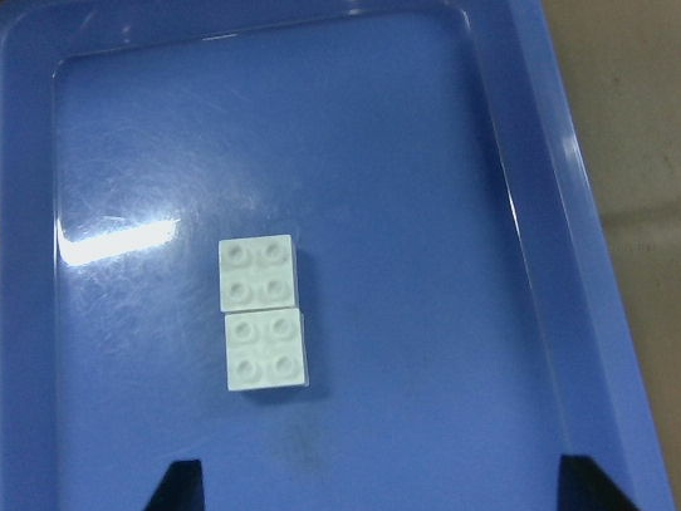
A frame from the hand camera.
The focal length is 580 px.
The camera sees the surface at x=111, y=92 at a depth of 29.7 centimeters.
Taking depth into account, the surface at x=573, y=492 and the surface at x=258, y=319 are 14.2 centimeters apart.
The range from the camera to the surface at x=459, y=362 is 25.5 centimeters.
